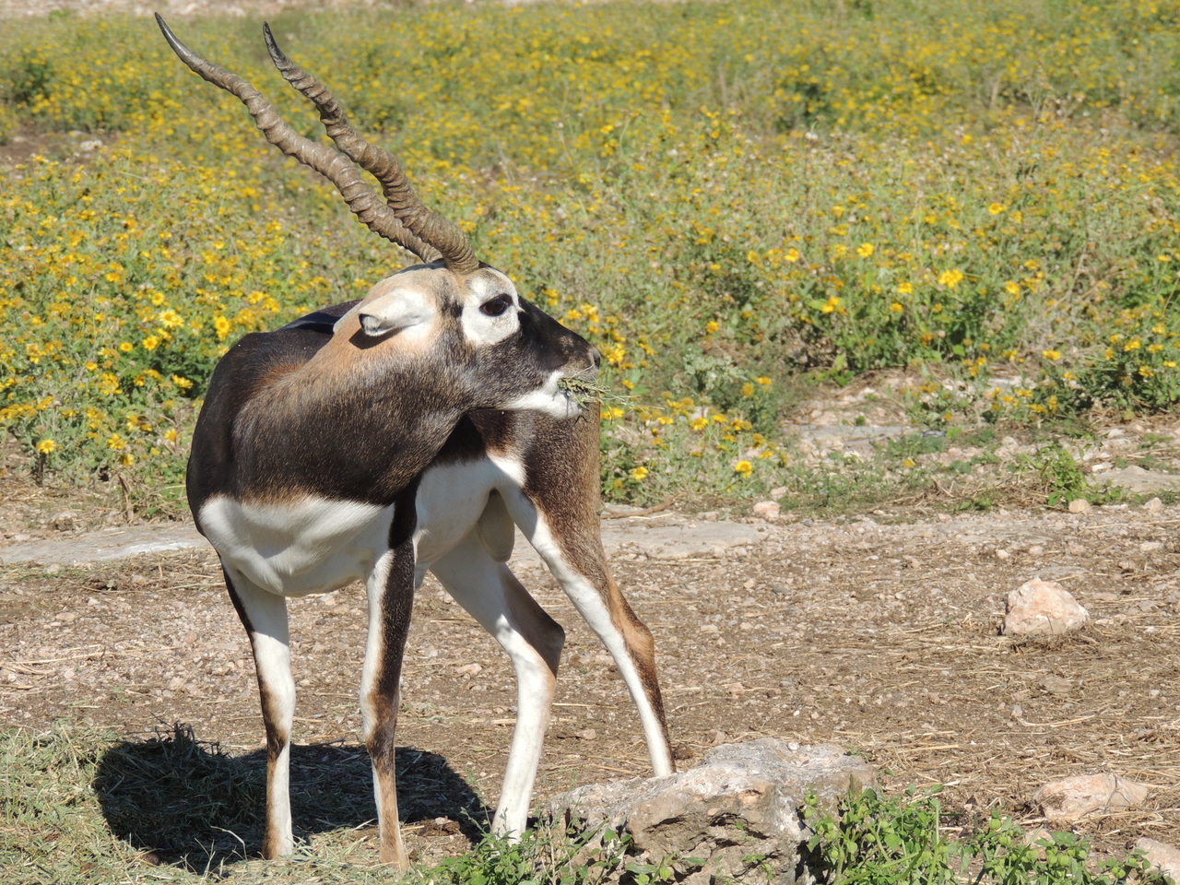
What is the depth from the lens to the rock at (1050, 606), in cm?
1165.1
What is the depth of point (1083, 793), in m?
9.542
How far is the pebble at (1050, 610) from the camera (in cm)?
1165.1
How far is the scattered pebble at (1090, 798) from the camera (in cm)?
956.9
